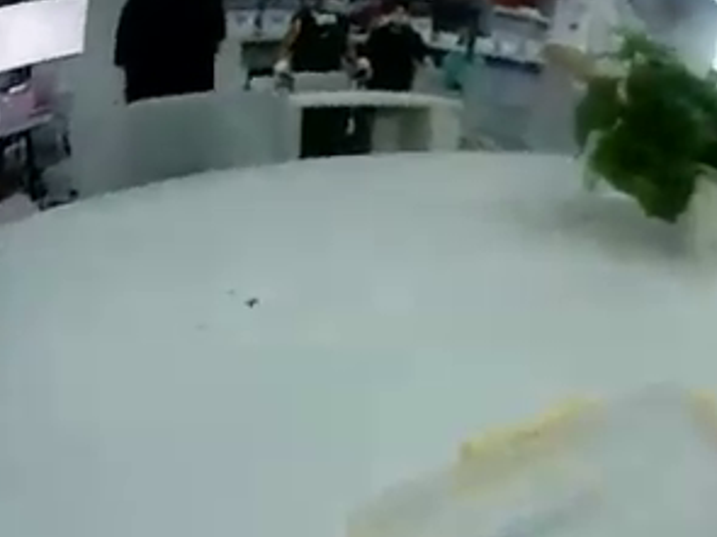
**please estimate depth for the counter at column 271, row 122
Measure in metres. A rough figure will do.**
1.02

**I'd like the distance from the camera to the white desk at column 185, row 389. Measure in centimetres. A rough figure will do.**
33

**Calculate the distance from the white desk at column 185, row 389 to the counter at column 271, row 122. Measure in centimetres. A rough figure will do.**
79

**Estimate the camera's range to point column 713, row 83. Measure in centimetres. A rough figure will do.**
53

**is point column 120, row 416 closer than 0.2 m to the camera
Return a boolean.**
false

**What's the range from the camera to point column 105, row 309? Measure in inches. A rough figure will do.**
18

